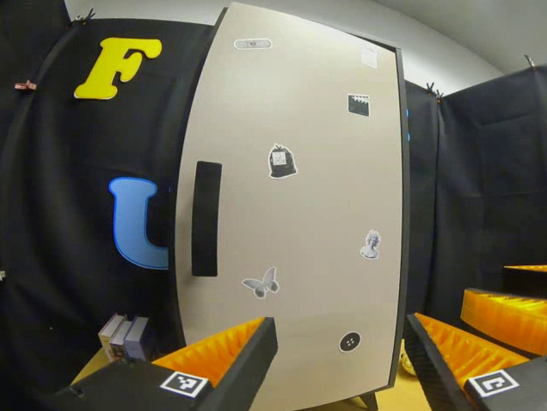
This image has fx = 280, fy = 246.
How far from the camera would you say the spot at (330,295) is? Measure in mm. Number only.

397

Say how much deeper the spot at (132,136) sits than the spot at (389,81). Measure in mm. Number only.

361

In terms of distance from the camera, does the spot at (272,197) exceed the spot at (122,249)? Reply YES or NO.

NO

